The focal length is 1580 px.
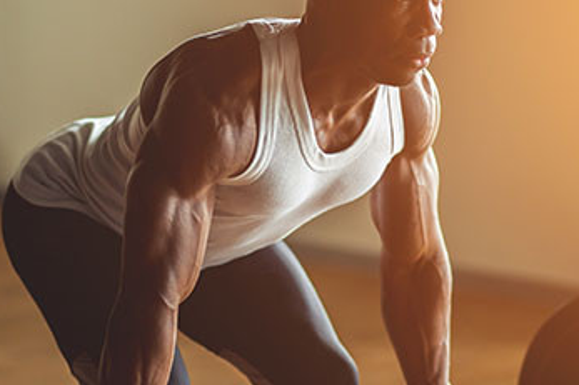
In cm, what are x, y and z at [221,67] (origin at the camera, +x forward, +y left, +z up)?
(208, 9, 16)

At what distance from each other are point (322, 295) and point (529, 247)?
711 mm

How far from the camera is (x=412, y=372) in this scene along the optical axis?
2.46 metres

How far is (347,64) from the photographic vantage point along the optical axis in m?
2.12

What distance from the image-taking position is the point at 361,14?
208 cm

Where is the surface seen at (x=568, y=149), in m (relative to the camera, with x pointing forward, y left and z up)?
(5.20, -0.90, 0.14)

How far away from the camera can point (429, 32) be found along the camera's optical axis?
82.2 inches

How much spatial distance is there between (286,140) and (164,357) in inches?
13.0

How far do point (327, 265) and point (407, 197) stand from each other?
3.48 meters

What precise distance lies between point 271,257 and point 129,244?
1.46ft

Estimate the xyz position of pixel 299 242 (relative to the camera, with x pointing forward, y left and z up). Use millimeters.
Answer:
(6002, -38, -190)

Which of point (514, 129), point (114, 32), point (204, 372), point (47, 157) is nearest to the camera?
point (47, 157)

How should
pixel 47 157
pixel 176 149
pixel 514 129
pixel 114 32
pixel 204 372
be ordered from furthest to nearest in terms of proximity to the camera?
pixel 114 32, pixel 514 129, pixel 204 372, pixel 47 157, pixel 176 149

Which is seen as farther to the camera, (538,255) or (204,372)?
(538,255)

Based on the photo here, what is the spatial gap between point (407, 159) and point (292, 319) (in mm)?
295

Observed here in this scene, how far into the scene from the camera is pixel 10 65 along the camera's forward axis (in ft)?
22.6

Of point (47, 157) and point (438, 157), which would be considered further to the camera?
point (438, 157)

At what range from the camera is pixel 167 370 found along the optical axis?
2050mm

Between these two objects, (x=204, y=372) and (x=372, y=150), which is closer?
(x=372, y=150)

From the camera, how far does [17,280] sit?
559cm

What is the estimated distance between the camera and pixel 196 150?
2017mm

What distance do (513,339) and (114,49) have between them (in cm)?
235

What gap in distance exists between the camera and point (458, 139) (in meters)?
5.49
